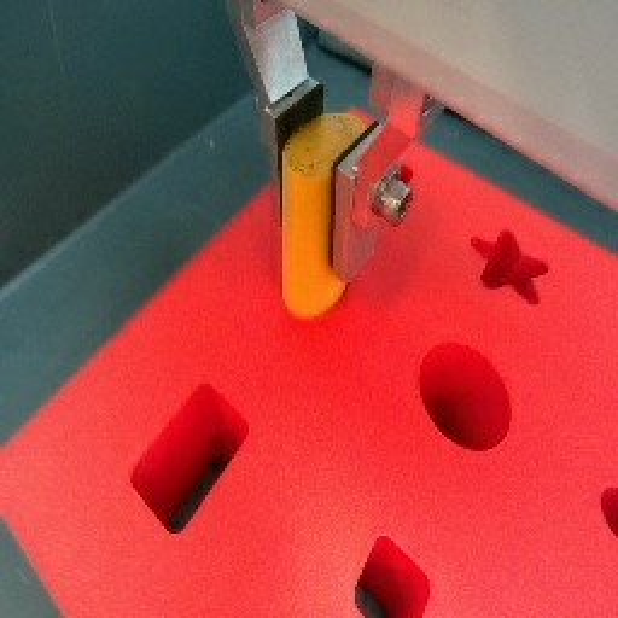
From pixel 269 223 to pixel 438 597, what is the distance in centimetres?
13.2

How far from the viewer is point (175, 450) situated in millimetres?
137

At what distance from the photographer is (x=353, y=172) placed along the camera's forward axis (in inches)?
4.46

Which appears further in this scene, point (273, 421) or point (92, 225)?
point (92, 225)

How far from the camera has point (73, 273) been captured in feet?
0.732

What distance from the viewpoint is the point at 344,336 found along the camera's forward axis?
0.501 ft

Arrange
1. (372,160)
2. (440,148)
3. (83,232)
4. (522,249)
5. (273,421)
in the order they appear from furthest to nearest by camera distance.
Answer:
(440,148) > (83,232) > (522,249) > (273,421) > (372,160)

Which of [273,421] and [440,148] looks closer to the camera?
[273,421]

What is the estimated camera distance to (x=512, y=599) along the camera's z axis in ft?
0.360

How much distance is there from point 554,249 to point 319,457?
0.147 m

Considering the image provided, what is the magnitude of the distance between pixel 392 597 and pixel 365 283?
0.302ft

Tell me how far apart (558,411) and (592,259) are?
0.261 ft

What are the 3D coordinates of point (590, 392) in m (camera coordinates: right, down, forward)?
(0.114, 0.025, 0.147)

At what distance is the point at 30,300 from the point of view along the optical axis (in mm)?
211

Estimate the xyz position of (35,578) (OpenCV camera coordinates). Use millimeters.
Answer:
(-105, 79, 147)

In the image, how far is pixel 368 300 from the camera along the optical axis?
6.41 inches

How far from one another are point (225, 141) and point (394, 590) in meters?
0.261

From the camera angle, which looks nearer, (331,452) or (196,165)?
(331,452)

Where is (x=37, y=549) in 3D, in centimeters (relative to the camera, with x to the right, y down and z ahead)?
(-7.7, 5.2, 10.8)

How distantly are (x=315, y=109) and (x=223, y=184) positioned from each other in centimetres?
15.3

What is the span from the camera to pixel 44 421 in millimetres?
127

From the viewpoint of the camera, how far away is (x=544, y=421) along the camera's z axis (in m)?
0.139

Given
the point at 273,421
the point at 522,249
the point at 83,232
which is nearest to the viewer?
the point at 273,421
